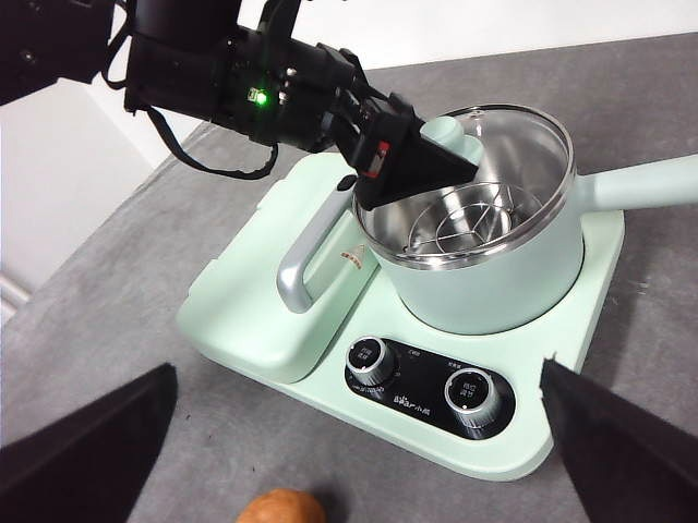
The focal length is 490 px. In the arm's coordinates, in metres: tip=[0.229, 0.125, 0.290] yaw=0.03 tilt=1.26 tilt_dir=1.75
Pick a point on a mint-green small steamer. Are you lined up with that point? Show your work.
Mint-green small steamer: pixel (491, 278)
Going straight down, the gripper lands: below the image
Error right in the image ≈ 0.029 m
Error up in the image ≈ 0.158 m
Image right, in the arm's axes = (cos(yaw), sin(yaw)) = (cos(0.03), sin(0.03)) = (1.000, 0.030)
Image up, in the arm's axes = (-sin(yaw), cos(yaw)) = (-0.030, 1.000)
Move = error right × image right + error up × image up = 0.029 × (1.000, 0.030) + 0.158 × (-0.030, 1.000) = (0.024, 0.159) m
Goal = tip + move = (0.229, 0.125) + (0.024, 0.159) = (0.253, 0.284) m
Length of the move = √(0.024² + 0.159²) = 0.161 m
Lined up (within 0.02 m)? 0.161 ≥ 0.02, so no
